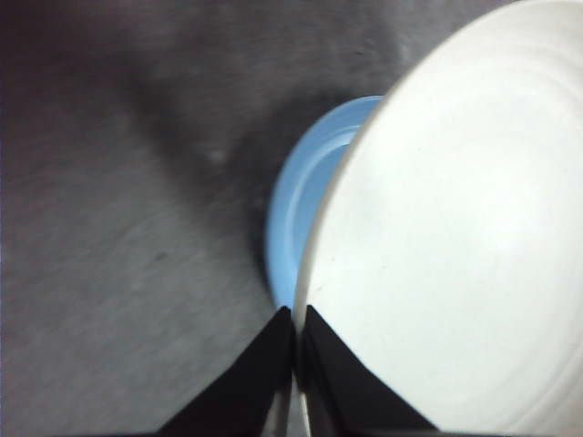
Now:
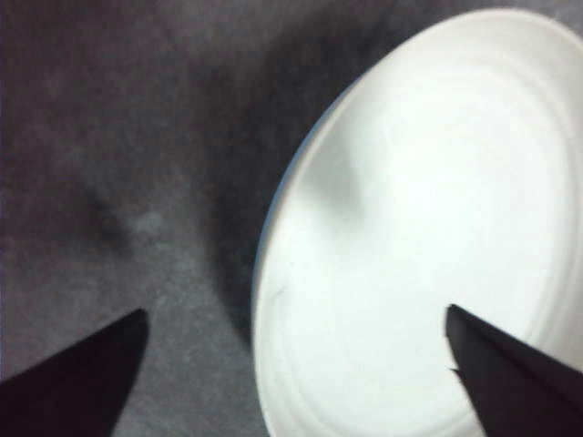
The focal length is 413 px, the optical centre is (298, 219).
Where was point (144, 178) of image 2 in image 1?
[219, 131]
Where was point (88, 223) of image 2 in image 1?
[186, 146]
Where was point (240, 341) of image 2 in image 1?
[247, 245]
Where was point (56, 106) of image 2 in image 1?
[187, 80]
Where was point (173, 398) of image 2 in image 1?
[202, 270]
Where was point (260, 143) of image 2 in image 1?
[280, 131]
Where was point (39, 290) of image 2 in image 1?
[150, 176]
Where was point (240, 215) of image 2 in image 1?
[262, 167]
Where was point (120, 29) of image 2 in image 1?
[227, 53]
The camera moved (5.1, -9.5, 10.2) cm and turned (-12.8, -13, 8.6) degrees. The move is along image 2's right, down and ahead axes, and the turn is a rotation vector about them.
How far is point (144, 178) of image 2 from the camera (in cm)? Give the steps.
In image 1: (219, 131)
Lens distortion: small
Corrected for the turn = (219, 131) rotated by (12.8, 13, -8.6) degrees = (291, 38)
Disparity in x = 291 − 144 = 147 px
Pixels from centre = 291 − 298 = -7 px
Depth = (focal length × move right − pixels from centre × move ahead) / disparity = (413 × 5.1 − (-7) × 10.2) / 147 = (2106.3 − (-71.4)) / 147 = 2177.7 / 147 = 14.8 cm
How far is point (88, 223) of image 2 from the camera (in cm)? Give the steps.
In image 1: (186, 146)
Lens distortion: small
Corrected for the turn = (186, 146) rotated by (12.8, 13, -8.6) degrees = (262, 62)
Disparity in x = 262 − 88 = 174 px
Pixels from centre = 262 − 298 = -36 px
Depth = (focal length × move right − pixels from centre × move ahead) / disparity = (413 × 5.1 − (-36) × 10.2) / 174 = (2106.3 − (-367.2)) / 174 = 2473.5 / 174 = 14.2 cm
